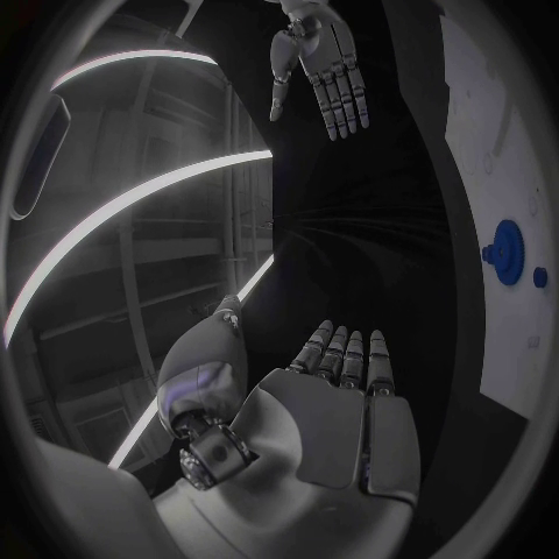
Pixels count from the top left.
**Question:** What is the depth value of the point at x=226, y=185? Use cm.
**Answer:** 183.2 cm from the camera.

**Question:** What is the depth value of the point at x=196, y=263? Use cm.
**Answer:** 195.8 cm from the camera.

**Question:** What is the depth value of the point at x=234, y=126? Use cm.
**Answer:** 176.3 cm from the camera.

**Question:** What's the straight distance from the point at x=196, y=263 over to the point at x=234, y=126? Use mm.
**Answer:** Best guess: 1632 mm.

